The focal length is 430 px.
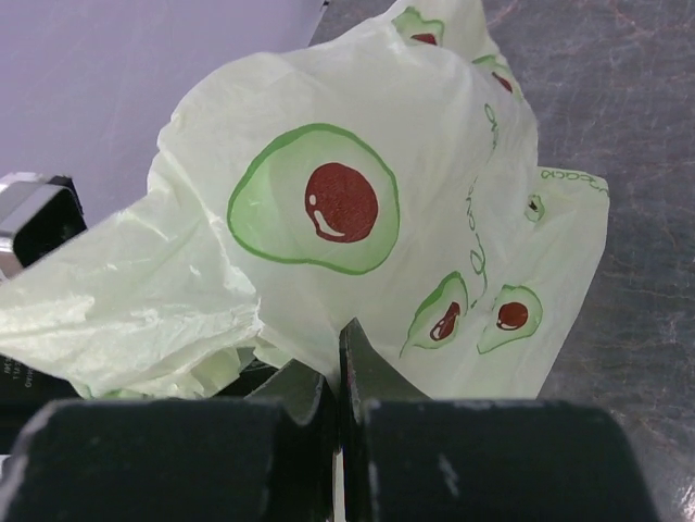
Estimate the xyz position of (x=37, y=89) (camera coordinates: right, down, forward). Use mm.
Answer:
(-410, -229, 558)

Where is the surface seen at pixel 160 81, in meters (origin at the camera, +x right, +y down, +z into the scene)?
(-0.290, -0.283, 0.659)

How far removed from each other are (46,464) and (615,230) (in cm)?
46.2

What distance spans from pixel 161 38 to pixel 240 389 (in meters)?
0.642

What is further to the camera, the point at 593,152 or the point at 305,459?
the point at 593,152

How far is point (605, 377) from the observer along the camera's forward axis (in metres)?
0.375

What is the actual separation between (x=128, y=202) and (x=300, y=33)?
44.3 cm

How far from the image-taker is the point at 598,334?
38.6 cm

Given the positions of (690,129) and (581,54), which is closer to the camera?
(690,129)

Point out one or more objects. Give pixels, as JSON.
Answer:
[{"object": "film", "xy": [326, 250]}]

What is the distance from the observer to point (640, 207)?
0.391m

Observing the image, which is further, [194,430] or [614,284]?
[614,284]

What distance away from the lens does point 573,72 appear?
0.456 metres

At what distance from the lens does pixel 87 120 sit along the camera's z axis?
0.611 metres

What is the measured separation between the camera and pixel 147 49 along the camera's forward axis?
629mm

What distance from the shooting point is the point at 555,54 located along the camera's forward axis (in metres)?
0.472

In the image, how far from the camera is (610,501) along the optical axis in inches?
1.15

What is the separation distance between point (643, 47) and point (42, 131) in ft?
2.414
